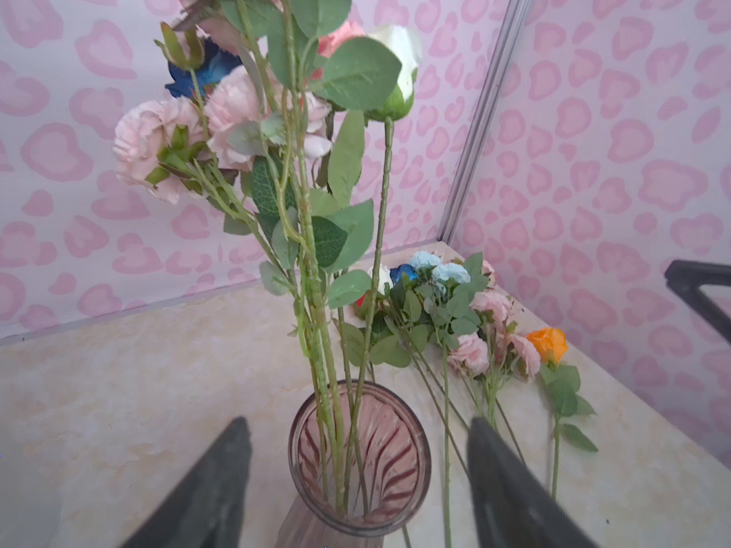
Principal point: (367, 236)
> Using the camera's axis convention (x right, y down, z forward), give the vector in millimeters that goes from the gripper's fingertips to the dark blue bloom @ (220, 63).
-105, -179, 174
> Report the 3D vector pointing from the gripper's fingertips to the vase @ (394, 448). Axes: x right, y down, z forward. Units: millimeters.
30, 95, 163
